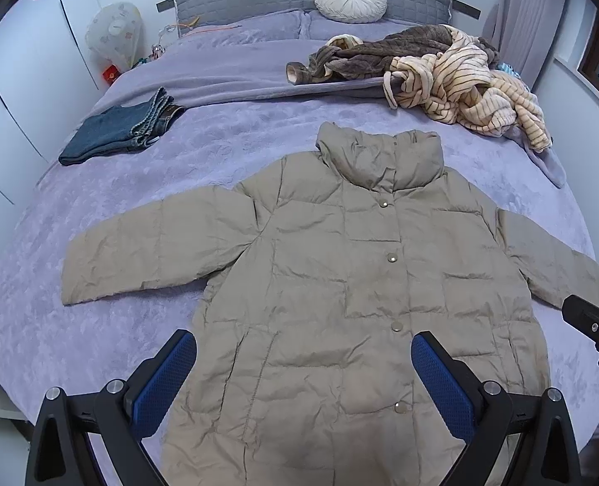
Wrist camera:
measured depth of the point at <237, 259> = 357 mm
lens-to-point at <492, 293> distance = 292 mm
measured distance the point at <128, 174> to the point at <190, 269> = 322 mm
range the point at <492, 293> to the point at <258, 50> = 1018 mm
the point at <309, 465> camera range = 204 mm
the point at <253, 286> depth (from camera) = 337 mm
